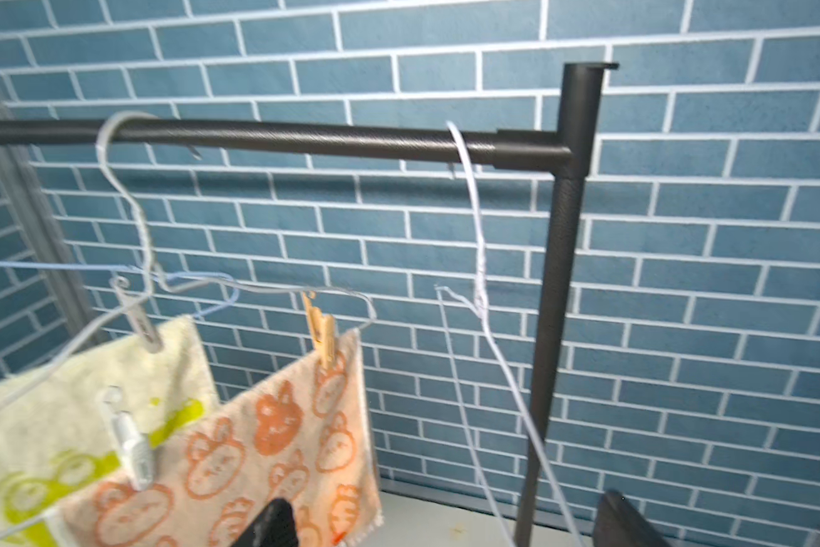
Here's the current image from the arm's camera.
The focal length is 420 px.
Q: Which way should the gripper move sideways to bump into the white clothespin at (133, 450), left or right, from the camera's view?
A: Left
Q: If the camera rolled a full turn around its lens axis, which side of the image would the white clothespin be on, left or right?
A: Left
